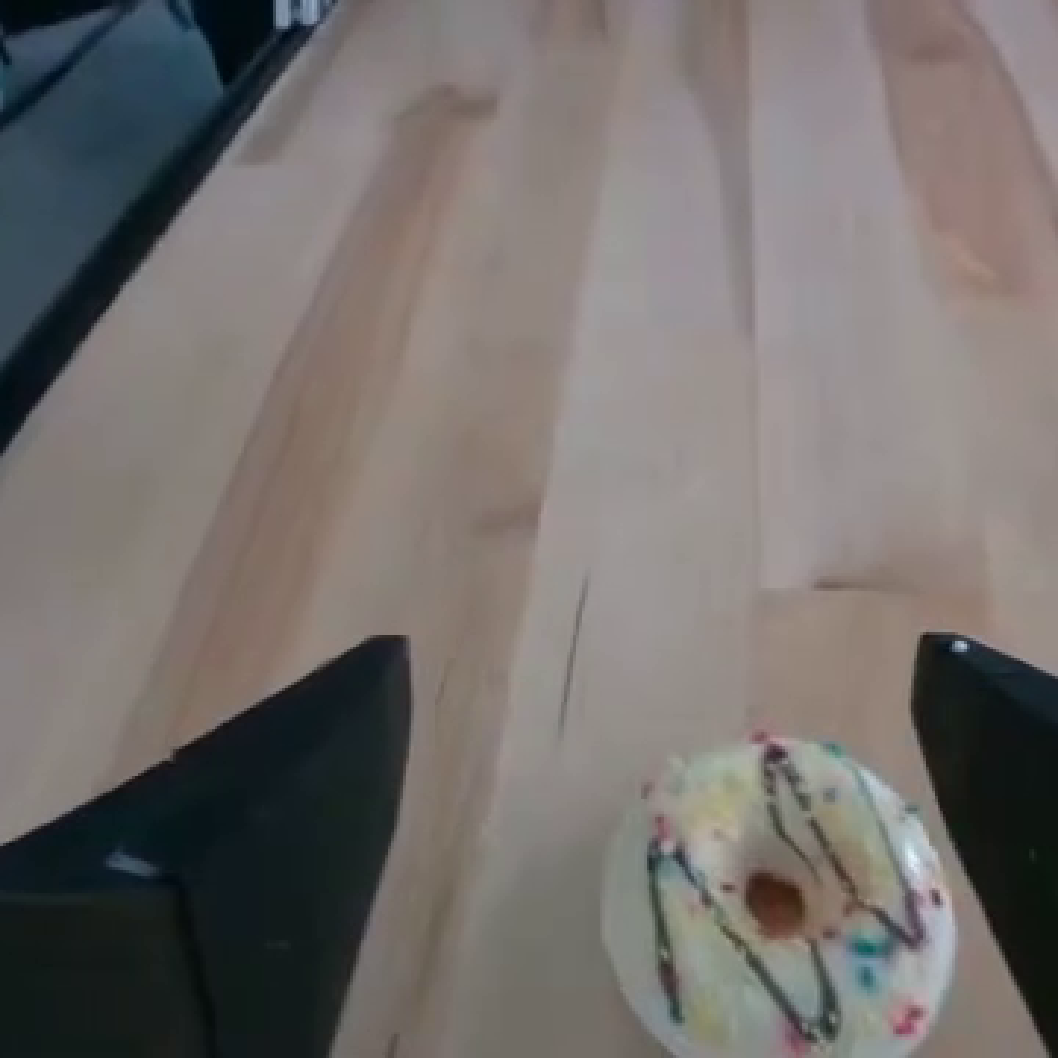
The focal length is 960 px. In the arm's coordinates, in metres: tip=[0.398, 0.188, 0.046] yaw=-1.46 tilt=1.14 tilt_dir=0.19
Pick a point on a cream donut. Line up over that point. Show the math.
Cream donut: pixel (780, 930)
Going straight down, the gripper lands at: (711, 835)
Gap right in the picture ≈ 0.008 m
Gap up in the picture ≈ -0.013 m
Picture right, in the arm's axes = (cos(yaw), sin(yaw)) = (cos(-1.46), sin(-1.46)) = (0.111, -0.994)
Picture up, in the arm's axes = (-sin(yaw), cos(yaw)) = (0.994, 0.111)
Move = gap right · picture right + gap up · picture up = 0.008 · (0.111, -0.994) + (-0.013) · (0.994, 0.111) = (-0.012, -0.009) m
Target = tip + move = (0.398, 0.188) + (-0.012, -0.009) = (0.386, 0.179) m
Distance to move = √((-0.012)² + (-0.009)²) = 0.015 m
Lined up already (within 0.02 m)? 0.015 < 0.02, so yes
